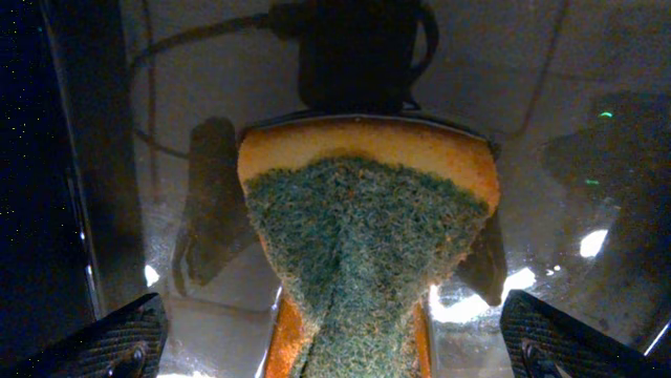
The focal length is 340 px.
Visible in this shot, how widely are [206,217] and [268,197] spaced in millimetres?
38

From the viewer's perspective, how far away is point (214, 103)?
0.087m

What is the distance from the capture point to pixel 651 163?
0.295 feet

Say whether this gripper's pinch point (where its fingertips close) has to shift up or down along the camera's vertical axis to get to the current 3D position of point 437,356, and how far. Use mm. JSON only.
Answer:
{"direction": "down", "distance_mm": 27}

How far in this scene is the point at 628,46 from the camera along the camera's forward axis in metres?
0.078

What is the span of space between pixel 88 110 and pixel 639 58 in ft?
0.448

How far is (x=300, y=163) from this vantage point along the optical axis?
71 mm

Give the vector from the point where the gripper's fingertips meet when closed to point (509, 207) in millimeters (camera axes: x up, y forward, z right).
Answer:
(28, 2, 51)

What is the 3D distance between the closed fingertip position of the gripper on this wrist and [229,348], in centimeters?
5.4

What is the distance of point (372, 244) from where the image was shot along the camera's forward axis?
2.81 inches

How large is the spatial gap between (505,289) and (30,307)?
5.39 inches

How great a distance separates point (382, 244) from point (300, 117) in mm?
38

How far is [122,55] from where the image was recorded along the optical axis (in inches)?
3.23

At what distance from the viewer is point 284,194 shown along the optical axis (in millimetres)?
72

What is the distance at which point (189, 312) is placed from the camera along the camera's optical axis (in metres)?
0.117

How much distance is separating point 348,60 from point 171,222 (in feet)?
0.227

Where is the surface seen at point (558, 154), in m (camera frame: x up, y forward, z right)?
(0.009, 0.090, 0.059)

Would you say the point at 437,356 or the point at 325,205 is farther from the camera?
the point at 437,356

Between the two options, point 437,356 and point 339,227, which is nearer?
point 339,227

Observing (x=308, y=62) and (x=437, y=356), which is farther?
(x=437, y=356)

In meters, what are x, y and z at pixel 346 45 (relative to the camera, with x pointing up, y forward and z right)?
(0.034, 0.080, 0.003)

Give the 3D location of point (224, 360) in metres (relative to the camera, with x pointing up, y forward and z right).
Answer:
(-0.064, 0.127, -0.041)

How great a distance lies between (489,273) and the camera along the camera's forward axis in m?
0.105

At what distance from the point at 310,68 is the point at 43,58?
0.063 metres

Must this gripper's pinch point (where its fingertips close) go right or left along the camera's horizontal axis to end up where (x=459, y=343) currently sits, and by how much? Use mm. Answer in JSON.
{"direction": "right", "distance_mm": 45}
